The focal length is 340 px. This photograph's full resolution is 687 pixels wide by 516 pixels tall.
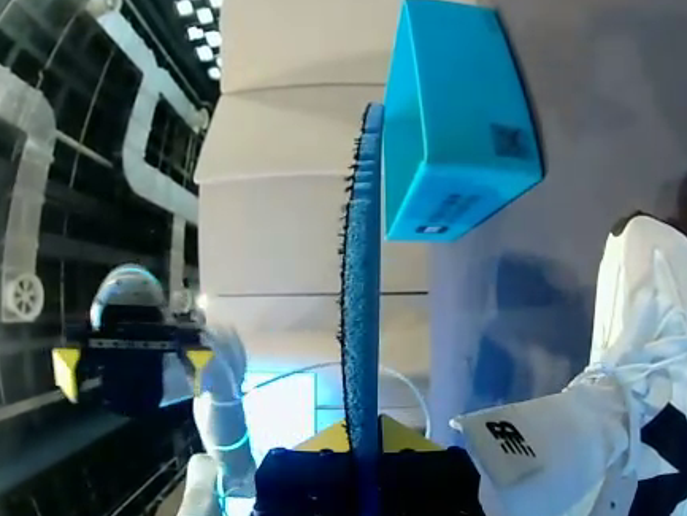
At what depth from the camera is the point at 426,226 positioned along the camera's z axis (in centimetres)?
55.6

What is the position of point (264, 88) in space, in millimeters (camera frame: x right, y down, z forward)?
(-561, -1187, 2072)

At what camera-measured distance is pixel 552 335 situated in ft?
0.997

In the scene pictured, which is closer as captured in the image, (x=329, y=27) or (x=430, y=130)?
(x=430, y=130)

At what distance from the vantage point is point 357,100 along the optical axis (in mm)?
1997

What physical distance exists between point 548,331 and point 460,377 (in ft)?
1.075

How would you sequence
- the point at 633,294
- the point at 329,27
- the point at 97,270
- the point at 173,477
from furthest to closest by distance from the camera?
the point at 173,477, the point at 97,270, the point at 329,27, the point at 633,294

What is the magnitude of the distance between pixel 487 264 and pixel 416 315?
4.722 feet

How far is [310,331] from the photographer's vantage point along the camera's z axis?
6.278 feet

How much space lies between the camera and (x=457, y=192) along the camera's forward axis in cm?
39.3

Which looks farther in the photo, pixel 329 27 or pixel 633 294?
pixel 329 27

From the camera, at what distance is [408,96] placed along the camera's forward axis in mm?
618

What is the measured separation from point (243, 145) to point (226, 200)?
34.9 centimetres

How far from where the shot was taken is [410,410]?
187.5cm

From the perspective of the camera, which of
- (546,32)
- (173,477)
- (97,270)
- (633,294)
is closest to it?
(633,294)

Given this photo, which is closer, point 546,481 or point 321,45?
point 546,481

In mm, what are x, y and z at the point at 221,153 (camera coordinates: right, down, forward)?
(-732, -636, 1846)

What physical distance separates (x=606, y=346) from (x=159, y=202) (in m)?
6.769

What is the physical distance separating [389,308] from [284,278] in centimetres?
62.3

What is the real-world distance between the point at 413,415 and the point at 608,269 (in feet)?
6.498

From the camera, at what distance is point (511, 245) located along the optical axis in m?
0.409

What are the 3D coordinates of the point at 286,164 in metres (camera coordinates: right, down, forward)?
(-0.320, -0.523, 1.797)

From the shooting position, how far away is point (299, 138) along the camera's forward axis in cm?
186.5
